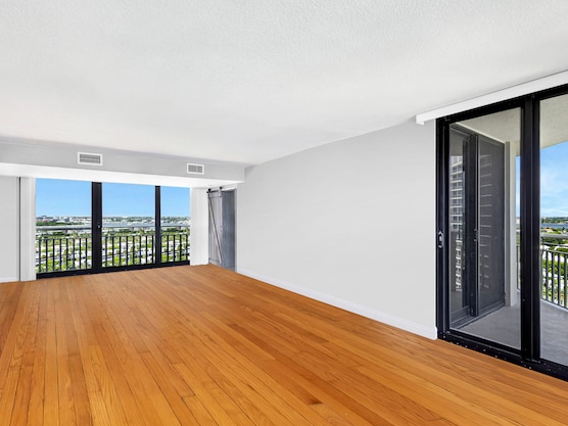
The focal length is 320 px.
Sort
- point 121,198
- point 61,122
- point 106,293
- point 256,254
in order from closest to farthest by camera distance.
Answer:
point 61,122 < point 106,293 < point 256,254 < point 121,198

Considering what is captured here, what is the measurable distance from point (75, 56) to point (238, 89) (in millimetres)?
1051

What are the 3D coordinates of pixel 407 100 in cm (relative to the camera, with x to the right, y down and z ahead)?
(103, -94, 269)

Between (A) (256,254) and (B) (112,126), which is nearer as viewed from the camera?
(B) (112,126)

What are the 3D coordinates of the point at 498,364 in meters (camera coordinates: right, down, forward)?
(1.65, 1.17, 2.46)

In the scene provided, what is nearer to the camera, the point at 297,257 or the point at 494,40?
the point at 494,40

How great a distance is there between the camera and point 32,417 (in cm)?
175

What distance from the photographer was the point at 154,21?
159 centimetres

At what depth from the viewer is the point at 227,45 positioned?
5.95 feet

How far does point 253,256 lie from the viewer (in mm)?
5913

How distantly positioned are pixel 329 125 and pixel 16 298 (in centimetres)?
467

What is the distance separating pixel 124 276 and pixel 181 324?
3165 millimetres

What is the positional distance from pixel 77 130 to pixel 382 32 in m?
3.44

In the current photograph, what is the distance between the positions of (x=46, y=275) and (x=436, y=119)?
278 inches

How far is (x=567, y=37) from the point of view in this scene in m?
1.71

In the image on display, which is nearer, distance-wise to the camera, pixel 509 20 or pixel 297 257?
pixel 509 20

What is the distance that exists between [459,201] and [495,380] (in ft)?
5.16

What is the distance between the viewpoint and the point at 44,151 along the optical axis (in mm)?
4380

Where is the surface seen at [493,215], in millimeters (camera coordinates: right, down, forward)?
(2035, 21, 3095)

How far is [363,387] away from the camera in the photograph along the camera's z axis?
2.09 meters

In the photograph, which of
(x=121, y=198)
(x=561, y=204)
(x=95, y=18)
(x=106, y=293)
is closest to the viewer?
(x=95, y=18)

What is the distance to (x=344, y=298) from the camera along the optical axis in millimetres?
3955

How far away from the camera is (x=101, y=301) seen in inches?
164
